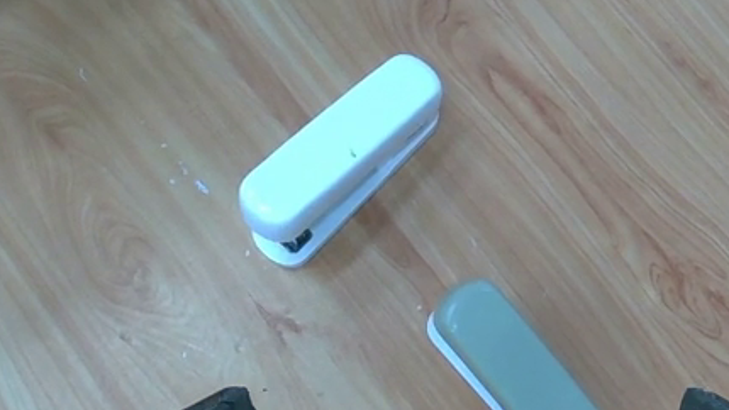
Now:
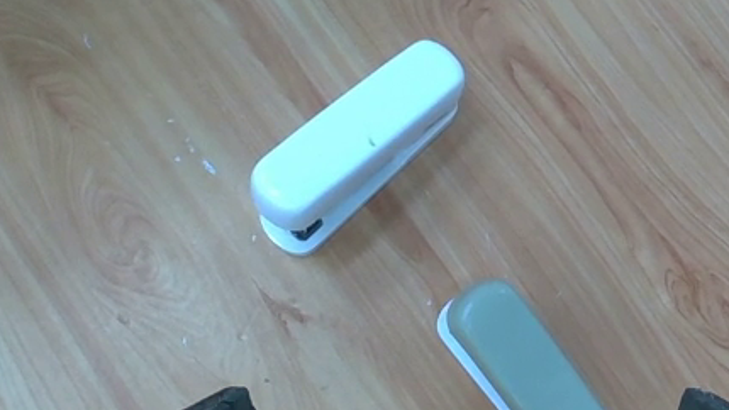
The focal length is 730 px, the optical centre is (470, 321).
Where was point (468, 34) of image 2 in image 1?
[446, 47]
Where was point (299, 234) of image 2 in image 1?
[289, 246]
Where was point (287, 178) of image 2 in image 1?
[274, 192]
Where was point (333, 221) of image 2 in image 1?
[322, 232]
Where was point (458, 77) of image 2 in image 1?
[435, 87]
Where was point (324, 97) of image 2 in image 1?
[308, 114]
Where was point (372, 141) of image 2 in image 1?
[353, 152]
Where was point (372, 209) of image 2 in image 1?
[359, 219]
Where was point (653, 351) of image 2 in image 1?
[641, 344]
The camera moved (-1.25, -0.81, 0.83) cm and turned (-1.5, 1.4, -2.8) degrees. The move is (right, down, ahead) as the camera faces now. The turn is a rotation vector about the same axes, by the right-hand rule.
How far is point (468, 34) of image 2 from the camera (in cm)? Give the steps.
Match in image 1: (446, 47)
Lens distortion: small
Without the rotation = (446, 47) rotated by (1.5, -1.4, 2.8) degrees = (442, 23)
Parallax in x = 442 - 468 = -26 px
Pixels from centre = 442 - 470 = -28 px
Depth = (focal length · move right - pixels from centre · move ahead) / parallax = (730 · (-1.25) - (-28) · 0.83) / (-26) = (-912.5 - (-23.24)) / (-26) = -889.26 / (-26) = 34.2 cm
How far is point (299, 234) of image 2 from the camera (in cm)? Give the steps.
Match in image 1: (289, 246)
Lens distortion: small
Without the rotation = (289, 246) rotated by (1.5, -1.4, 2.8) degrees = (274, 217)
Parallax in x = 274 - 299 = -25 px
Pixels from centre = 274 - 470 = -196 px
Depth = (focal length · move right - pixels from centre · move ahead) / parallax = (730 · (-1.25) - (-196) · 0.83) / (-25) = (-912.5 - (-162.68)) / (-25) = -749.82 / (-25) = 30.0 cm
